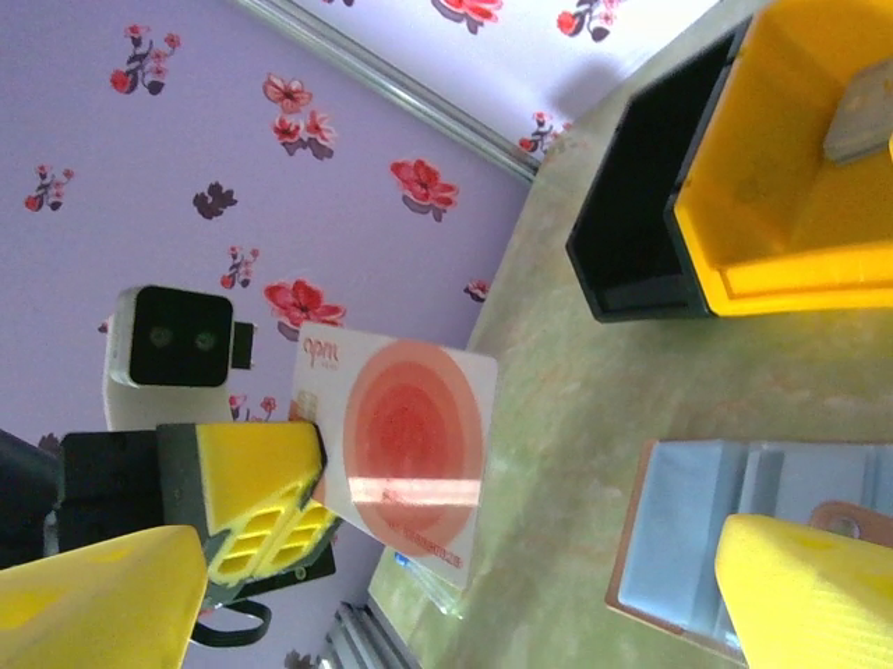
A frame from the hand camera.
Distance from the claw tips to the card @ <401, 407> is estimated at 5cm.
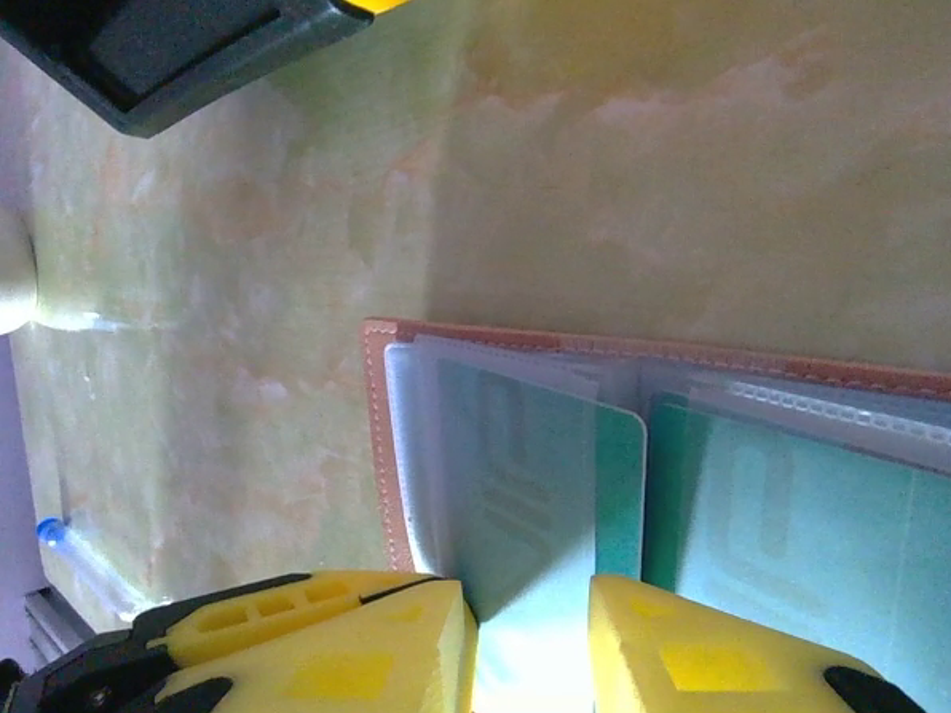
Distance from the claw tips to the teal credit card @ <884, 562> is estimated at 5cm.
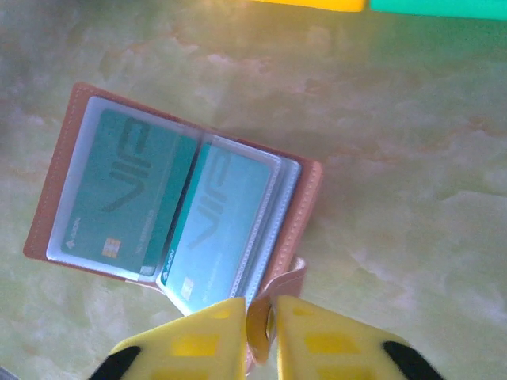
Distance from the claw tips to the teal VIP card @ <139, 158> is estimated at 12cm.
